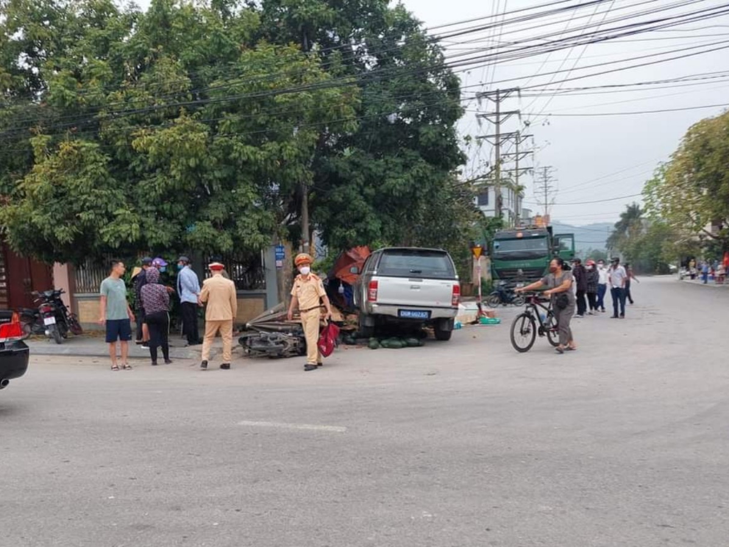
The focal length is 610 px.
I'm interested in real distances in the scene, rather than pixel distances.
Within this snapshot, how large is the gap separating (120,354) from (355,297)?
5060 mm

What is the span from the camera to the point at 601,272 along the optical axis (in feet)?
63.2

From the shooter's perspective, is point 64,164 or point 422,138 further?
point 422,138

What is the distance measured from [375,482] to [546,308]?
7515 mm

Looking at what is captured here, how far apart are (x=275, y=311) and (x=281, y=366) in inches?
100

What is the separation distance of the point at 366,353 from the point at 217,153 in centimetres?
486

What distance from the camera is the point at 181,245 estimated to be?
1309 centimetres

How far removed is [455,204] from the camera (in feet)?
77.3

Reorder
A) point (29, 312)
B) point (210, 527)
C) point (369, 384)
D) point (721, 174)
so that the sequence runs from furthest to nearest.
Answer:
point (721, 174), point (29, 312), point (369, 384), point (210, 527)

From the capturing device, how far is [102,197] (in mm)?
12037

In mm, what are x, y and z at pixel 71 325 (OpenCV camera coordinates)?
(-7079, 1265, 14785)

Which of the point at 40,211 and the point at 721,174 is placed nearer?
the point at 40,211

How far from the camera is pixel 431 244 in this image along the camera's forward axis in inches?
916

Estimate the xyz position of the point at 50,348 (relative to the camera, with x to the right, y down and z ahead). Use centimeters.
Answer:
(-680, 162, 1328)

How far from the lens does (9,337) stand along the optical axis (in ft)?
21.5

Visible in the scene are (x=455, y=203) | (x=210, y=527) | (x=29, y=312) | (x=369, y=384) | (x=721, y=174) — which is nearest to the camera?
(x=210, y=527)

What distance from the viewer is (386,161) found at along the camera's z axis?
1478 cm

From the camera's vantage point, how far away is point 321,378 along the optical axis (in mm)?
8794

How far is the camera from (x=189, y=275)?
12.0 metres

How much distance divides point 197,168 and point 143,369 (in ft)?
13.4

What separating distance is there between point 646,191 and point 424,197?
29.3 meters

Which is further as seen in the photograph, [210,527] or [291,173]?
[291,173]

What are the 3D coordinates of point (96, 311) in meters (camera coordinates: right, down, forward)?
(-7.02, 1.01, 16.03)
